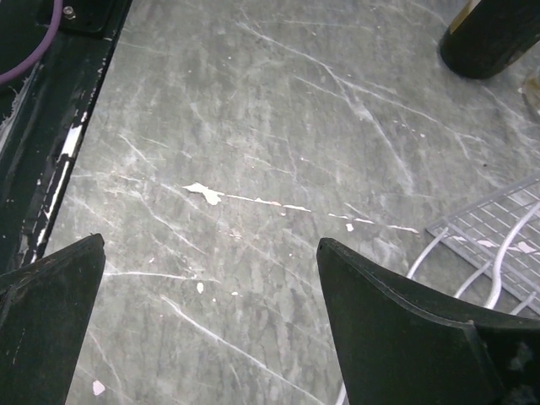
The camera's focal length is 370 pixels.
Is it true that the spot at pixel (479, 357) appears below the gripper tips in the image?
Yes.
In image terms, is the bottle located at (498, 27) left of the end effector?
No.
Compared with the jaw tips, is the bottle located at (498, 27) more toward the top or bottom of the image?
Top.
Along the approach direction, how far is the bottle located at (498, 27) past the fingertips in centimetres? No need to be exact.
About 25 cm.
